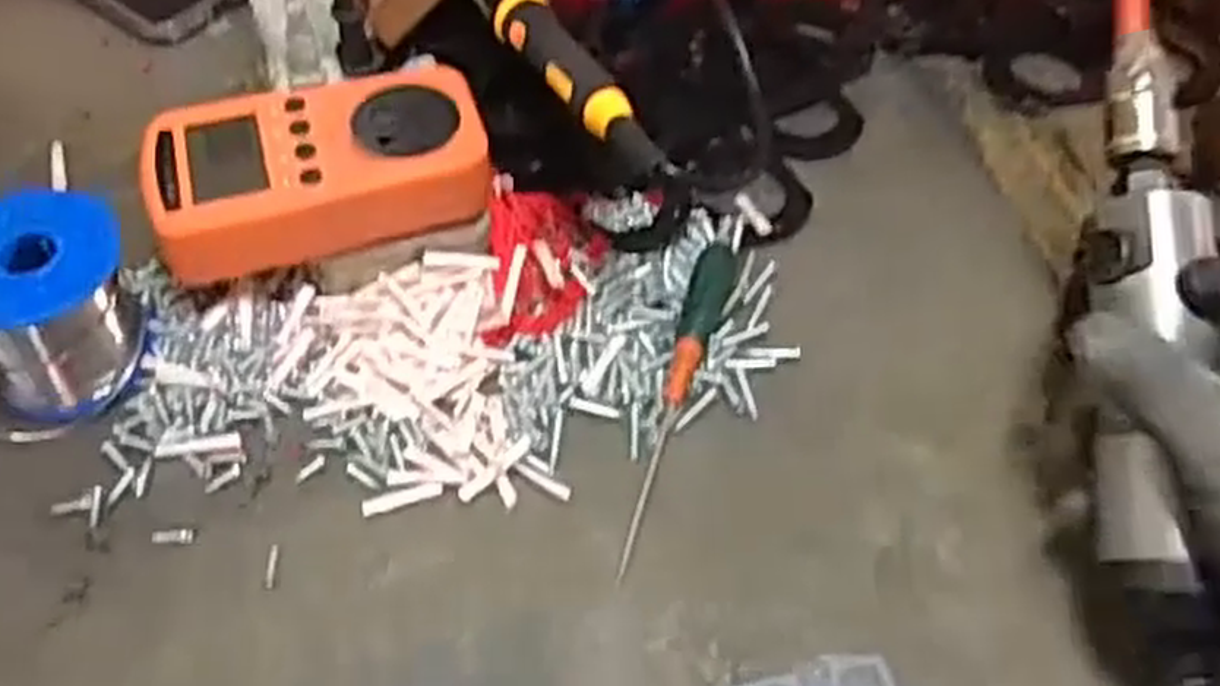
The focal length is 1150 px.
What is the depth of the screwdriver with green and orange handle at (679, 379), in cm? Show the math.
Edges: (735, 223), (617, 576)
Real span ≈ 13.6 cm
Span in the image = √((735 − 617)² + (576 − 223)²) = 372 px
Distance from the camera = focal length × real span / span in the image = 1150 × 13.6 / 372 = 42.0 cm
